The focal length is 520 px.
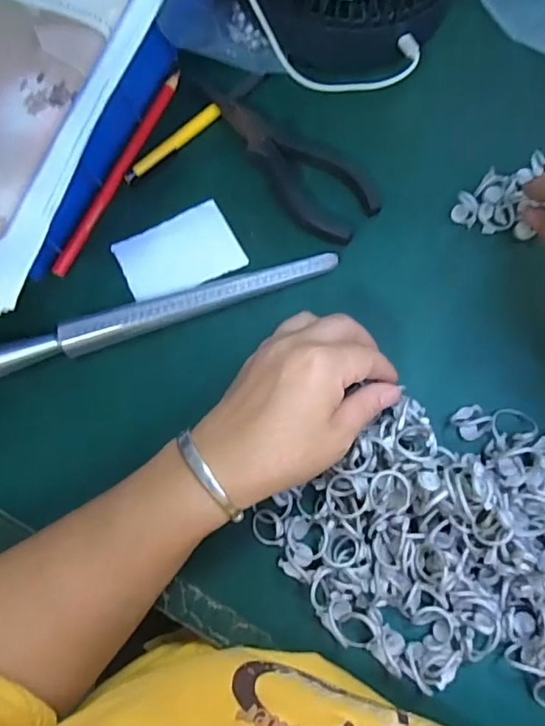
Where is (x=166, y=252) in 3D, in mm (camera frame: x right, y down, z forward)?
(-72, -75, 354)

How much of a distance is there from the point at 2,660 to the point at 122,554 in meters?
0.065

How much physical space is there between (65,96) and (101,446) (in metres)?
0.208

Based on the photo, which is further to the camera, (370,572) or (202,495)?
(370,572)

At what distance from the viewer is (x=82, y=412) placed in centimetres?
34.7

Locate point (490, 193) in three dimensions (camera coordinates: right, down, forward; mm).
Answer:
(146, -114, 349)

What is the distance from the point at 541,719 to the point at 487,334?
224 mm

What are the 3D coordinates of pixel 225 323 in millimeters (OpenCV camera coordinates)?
(-31, -26, 345)

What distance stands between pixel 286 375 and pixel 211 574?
140 millimetres

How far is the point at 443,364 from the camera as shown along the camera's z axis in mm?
340

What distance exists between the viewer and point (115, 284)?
35.1 centimetres

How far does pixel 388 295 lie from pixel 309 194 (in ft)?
0.284

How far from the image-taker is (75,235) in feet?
1.156

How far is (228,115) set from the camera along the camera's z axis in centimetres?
35.9

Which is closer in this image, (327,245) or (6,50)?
(6,50)

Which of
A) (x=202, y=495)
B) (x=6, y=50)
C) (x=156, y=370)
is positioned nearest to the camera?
(x=202, y=495)

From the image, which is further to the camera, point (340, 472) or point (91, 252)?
point (91, 252)

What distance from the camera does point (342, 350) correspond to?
26.7cm

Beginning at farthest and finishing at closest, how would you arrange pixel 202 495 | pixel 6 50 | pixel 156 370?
pixel 156 370 > pixel 6 50 > pixel 202 495

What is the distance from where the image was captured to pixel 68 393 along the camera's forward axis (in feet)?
1.137

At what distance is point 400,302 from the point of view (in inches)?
13.47

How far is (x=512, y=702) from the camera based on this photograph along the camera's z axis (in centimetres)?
29.3

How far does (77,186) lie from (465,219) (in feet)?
0.852
